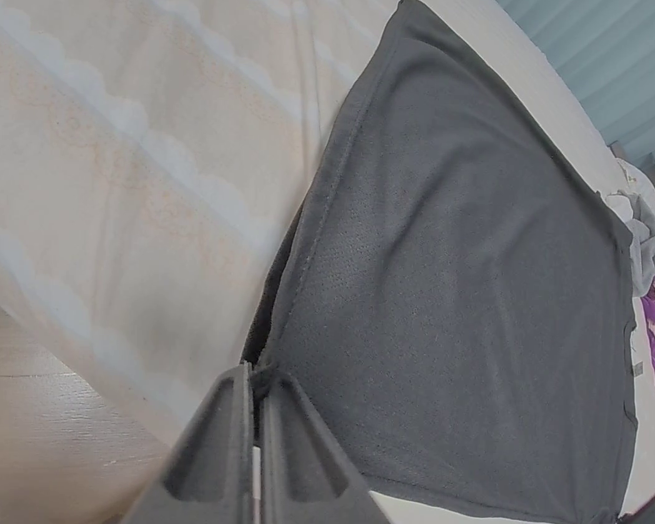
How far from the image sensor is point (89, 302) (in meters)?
0.10

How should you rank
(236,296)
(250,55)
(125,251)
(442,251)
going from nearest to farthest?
1. (125,251)
2. (236,296)
3. (250,55)
4. (442,251)

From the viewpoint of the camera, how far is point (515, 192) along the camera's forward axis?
29.0 centimetres

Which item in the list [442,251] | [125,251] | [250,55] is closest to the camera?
[125,251]

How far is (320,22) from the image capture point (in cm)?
21.1

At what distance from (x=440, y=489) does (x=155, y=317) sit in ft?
0.53

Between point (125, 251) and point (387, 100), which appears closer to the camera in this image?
point (125, 251)

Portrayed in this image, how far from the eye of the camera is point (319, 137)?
17.2cm

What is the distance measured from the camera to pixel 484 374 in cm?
19.1

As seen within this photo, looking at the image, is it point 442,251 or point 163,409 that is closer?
point 163,409

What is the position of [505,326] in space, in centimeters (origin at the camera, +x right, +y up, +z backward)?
(12.0, -4.5, -21.5)

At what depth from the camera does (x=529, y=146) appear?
1.209 ft

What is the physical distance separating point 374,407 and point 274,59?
0.633ft

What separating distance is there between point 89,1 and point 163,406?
204 mm

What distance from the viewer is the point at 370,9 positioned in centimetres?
26.9

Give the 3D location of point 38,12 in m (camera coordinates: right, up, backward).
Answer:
(-0.139, 0.122, -0.091)

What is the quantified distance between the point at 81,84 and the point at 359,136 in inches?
5.89

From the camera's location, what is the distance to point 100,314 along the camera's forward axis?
3.98 inches

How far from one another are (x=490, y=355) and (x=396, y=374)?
0.270 ft

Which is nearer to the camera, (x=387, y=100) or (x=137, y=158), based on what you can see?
(x=137, y=158)

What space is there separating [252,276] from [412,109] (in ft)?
0.60

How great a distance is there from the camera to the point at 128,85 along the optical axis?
0.376 feet

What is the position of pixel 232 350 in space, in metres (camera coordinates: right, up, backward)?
(-0.036, -0.035, -0.123)
